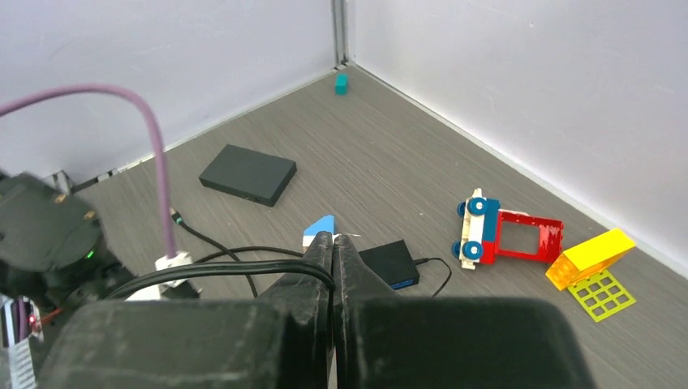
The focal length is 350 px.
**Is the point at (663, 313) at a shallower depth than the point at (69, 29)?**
yes

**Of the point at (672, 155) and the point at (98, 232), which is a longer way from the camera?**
the point at (672, 155)

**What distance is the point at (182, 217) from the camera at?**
around 63.6 cm

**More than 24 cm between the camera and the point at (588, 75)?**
yes

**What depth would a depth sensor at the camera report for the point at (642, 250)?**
around 54.4 cm

